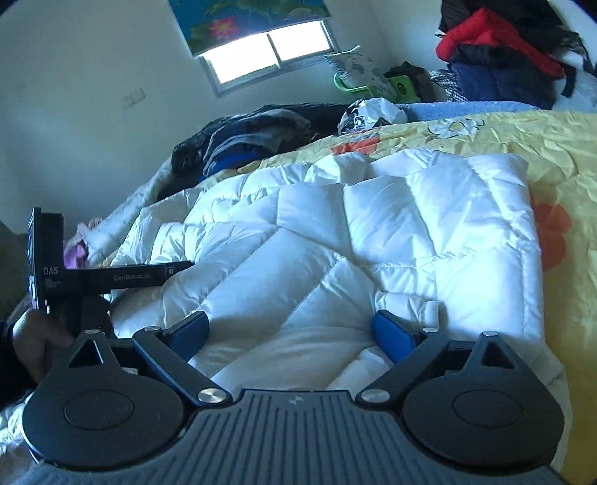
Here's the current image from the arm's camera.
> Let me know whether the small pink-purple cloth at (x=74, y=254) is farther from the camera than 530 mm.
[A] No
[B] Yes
[B]
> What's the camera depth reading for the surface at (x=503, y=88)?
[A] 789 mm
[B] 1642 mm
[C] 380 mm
[A]
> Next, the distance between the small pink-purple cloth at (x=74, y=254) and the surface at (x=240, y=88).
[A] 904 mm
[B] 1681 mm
[B]
